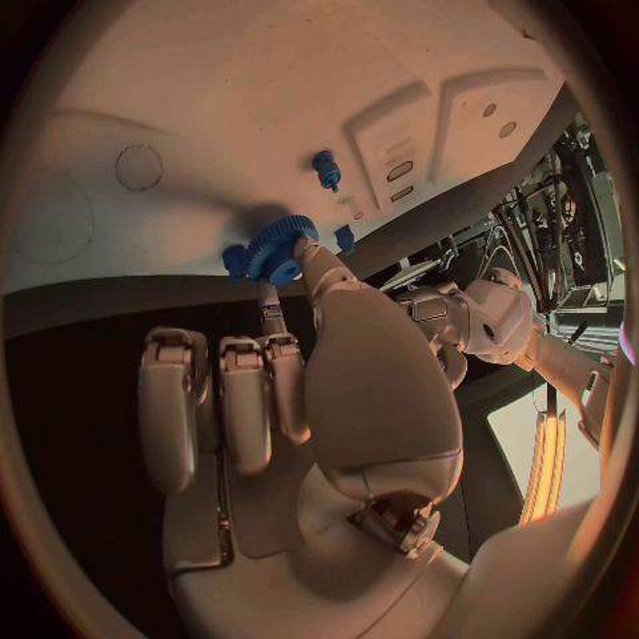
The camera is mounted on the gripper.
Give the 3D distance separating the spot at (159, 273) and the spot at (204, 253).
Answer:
4.4 cm
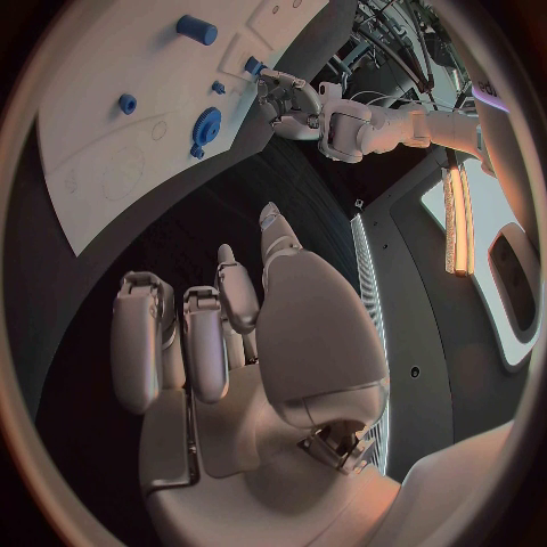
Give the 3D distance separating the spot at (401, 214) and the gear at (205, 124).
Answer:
253.3 cm
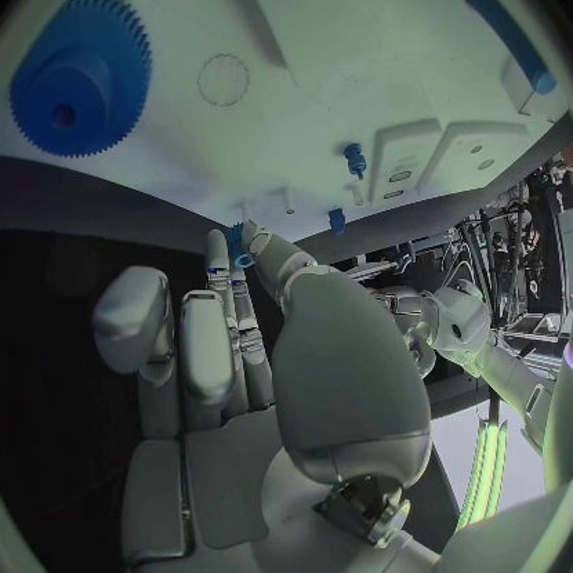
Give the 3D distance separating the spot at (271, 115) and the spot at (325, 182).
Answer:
9.1 cm
